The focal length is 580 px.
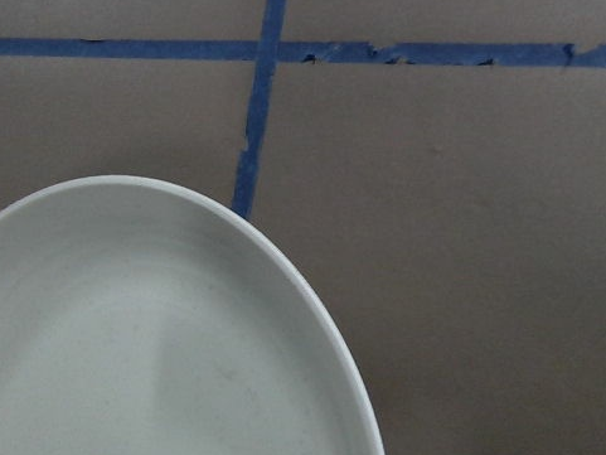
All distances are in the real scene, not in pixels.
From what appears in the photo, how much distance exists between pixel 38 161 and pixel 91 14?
0.08 meters

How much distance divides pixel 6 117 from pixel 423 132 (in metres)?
0.21

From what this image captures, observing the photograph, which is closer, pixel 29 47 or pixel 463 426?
pixel 463 426

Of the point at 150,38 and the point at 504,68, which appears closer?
the point at 504,68

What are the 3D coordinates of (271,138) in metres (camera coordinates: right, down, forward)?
(-0.014, -0.039, 0.251)

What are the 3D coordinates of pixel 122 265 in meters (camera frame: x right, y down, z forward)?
(-0.065, 0.014, 0.217)

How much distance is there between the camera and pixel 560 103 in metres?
0.22

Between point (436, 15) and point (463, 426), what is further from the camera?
point (436, 15)

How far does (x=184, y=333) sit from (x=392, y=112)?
0.388 ft

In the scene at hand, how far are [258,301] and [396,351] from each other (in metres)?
0.06

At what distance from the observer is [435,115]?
23.1 centimetres

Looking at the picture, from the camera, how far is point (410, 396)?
216 millimetres

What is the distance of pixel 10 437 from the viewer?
0.23m

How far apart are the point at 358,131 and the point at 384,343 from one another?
86 mm

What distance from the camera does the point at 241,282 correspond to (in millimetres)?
201

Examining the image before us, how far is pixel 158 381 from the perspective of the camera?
0.700 feet

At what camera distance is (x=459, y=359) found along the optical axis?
0.698 feet

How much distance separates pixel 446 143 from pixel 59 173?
18.1 cm

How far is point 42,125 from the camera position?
29.1cm

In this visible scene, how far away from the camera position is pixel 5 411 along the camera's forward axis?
0.23 m

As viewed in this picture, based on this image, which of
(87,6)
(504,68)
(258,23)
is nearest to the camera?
(504,68)

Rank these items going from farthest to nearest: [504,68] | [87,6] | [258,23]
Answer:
[87,6]
[258,23]
[504,68]

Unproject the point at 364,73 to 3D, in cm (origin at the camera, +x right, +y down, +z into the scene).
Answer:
(2.6, -6.5, 24.3)
